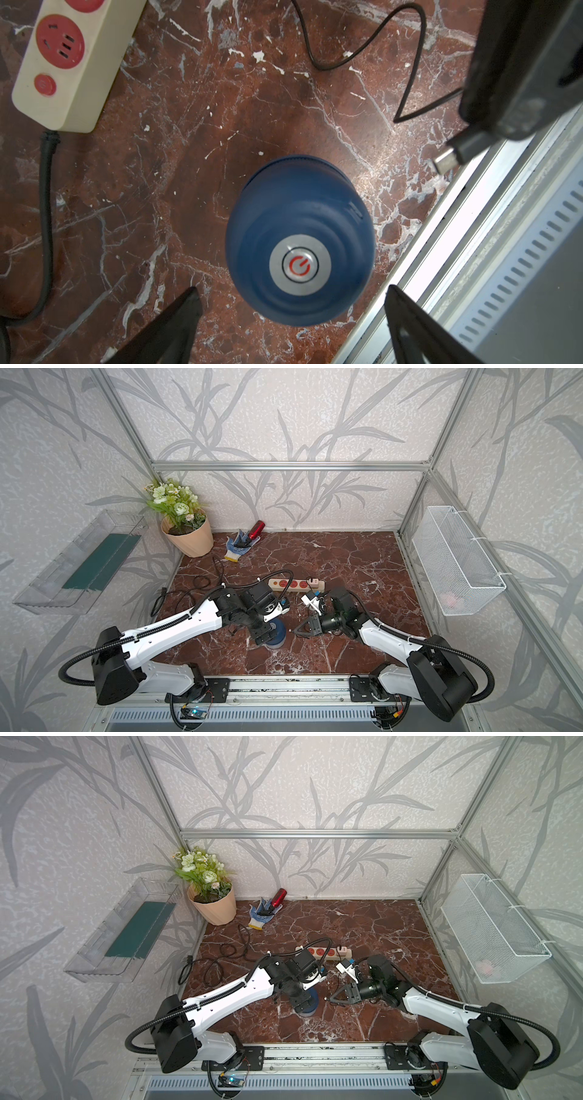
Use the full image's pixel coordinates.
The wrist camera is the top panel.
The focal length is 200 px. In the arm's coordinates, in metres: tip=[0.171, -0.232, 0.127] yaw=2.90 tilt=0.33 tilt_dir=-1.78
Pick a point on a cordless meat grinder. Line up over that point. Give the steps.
Cordless meat grinder: at (299, 239)
Going straight down, the gripper lands at: (290, 291)
Offset right in the image ≈ 0.004 m
Offset up in the image ≈ 0.025 m
Image right, in the arm's axes = (cos(yaw), sin(yaw)) = (cos(2.90), sin(2.90)) = (-0.971, 0.239)
Image up, in the arm's axes = (-sin(yaw), cos(yaw)) = (-0.239, -0.971)
Move = offset right * image right + offset up * image up = 0.004 * (-0.971, 0.239) + 0.025 * (-0.239, -0.971) = (-0.010, -0.023) m
New position = tip + move = (0.171, -0.232) + (-0.010, -0.023) = (0.161, -0.255) m
Length of the move = sqrt((-0.010)^2 + (-0.023)^2) = 0.025 m
Lined up already (within 0.02 m)? 0.025 >= 0.02, so no
